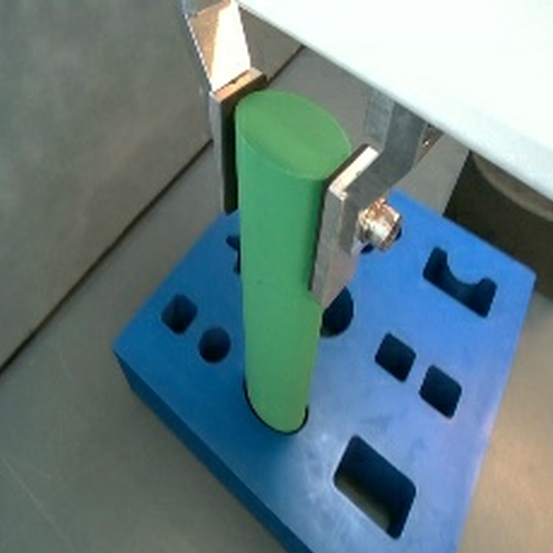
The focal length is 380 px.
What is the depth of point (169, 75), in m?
0.397
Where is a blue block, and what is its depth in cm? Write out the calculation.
Location: (371, 496)
Edges: (242, 501), (494, 249)
Span in pixels = sqrt((494 - 242)^2 + (501 - 249)^2) = 356 px
Actual span: about 24.2 cm
Distance from the camera = focal length * actual span / span in pixels = 380 * 24.2 / 356 = 25.8 cm
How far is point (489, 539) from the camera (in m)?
0.252
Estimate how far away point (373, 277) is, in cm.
28.5
